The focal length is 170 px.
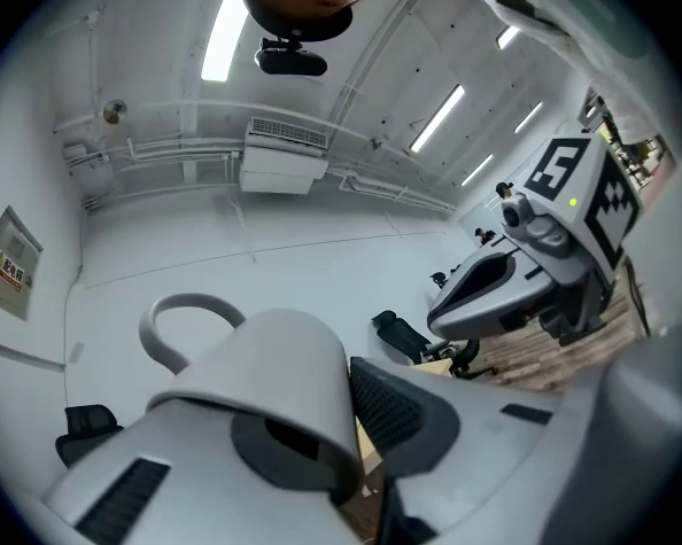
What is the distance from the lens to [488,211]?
14.081 feet

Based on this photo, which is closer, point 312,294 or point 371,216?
point 312,294

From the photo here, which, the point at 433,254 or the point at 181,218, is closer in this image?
the point at 181,218

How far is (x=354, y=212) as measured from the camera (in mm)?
2754

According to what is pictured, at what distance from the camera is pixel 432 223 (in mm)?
4347

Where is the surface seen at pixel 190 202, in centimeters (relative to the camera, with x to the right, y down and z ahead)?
(-165.7, -78.5, 146.4)

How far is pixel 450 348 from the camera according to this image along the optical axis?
3.760 ft

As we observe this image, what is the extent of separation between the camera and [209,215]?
1.529 metres

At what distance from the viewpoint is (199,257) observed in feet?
4.213

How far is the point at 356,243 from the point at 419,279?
3.887 ft

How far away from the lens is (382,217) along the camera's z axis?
312.0cm

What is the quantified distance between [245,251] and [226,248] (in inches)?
7.10

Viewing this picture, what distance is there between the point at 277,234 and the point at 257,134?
40.41 inches

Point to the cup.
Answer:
[277,379]

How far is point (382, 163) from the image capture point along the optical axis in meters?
3.390

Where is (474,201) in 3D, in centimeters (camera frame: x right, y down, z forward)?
(424.9, -226.6, 453.5)

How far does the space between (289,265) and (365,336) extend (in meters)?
1.043

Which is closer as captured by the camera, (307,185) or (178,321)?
(178,321)
